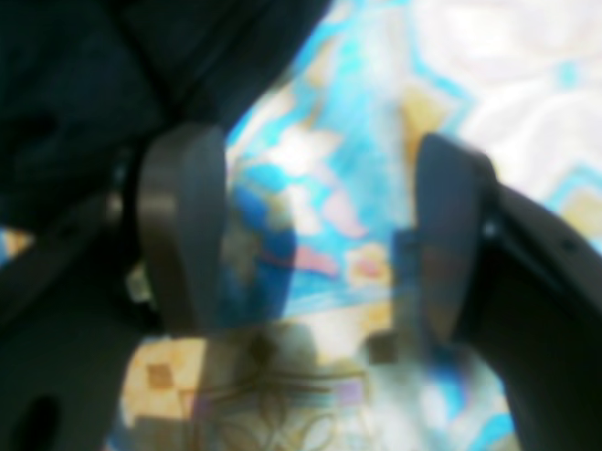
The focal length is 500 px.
Question: Camera-to-pixel (x=270, y=203) range? Use a full sentence.
Answer: Pixel (x=270, y=203) lies at roughly 0.139 m from the camera.

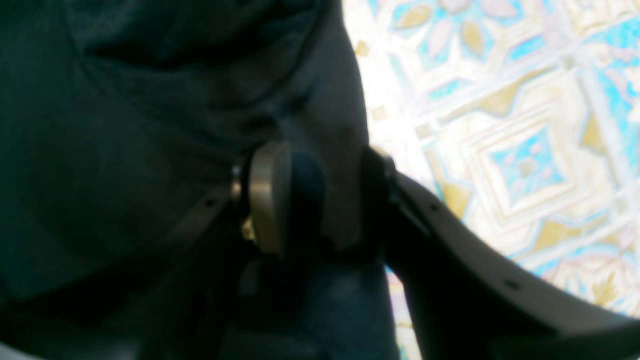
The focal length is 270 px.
Question: Camera-to-pixel (x=595, y=121) range? Use a full sentence.
Answer: Pixel (x=595, y=121) lies at roughly 0.126 m from the camera.

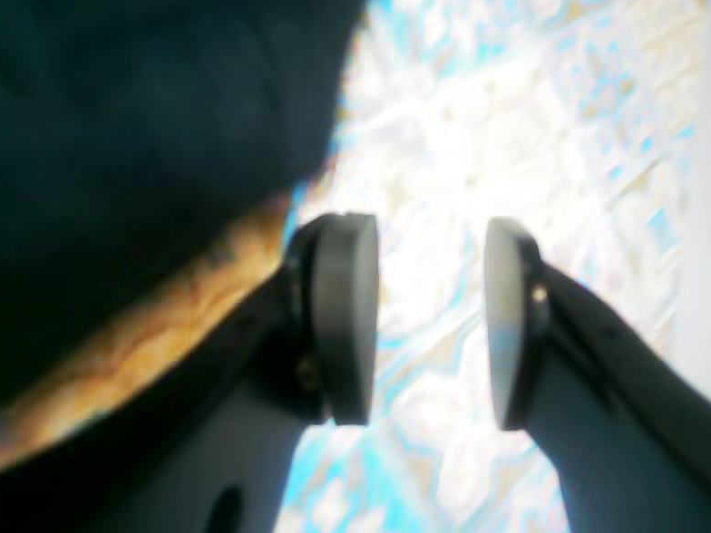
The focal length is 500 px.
Question: Camera-to-pixel (x=119, y=362) range? Use a full sentence.
Answer: Pixel (x=119, y=362) lies at roughly 0.162 m from the camera.

